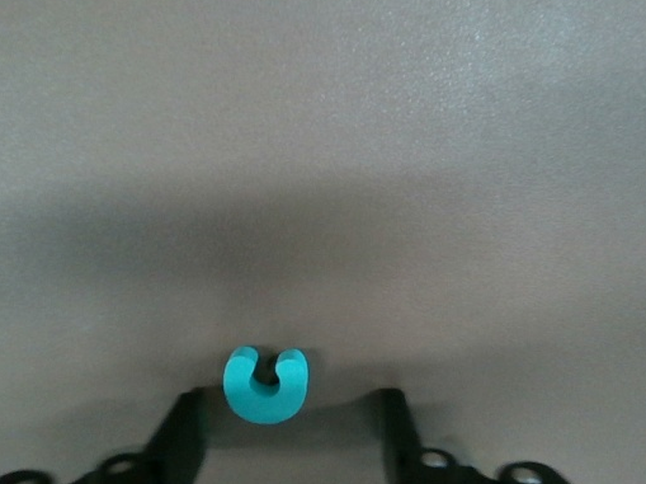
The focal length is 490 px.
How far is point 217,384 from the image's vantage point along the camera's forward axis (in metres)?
0.152

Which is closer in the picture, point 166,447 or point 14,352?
point 166,447

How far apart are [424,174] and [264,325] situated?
6.4 cm

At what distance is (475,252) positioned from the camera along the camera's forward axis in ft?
0.465

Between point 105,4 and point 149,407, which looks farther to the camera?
point 149,407

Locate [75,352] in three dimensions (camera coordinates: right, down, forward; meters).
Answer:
(-0.076, 0.034, 0.151)

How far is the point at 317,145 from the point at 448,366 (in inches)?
3.02

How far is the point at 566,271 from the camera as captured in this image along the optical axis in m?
0.142

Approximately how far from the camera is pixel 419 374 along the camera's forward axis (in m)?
0.150

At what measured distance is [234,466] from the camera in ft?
0.518

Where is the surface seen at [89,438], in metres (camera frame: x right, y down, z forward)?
(-0.074, 0.063, 0.157)

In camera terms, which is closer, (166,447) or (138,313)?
(166,447)

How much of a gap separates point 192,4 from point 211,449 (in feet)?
0.433

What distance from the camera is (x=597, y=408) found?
151 mm

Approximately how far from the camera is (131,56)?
13.2cm

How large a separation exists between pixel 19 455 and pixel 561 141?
0.191 metres

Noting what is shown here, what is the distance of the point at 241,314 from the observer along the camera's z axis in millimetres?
147

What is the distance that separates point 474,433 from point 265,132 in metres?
0.111

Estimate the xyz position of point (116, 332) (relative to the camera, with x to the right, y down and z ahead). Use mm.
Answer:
(-63, 27, 149)

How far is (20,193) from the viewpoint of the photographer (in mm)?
141

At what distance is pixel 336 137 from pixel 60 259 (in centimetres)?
8.9
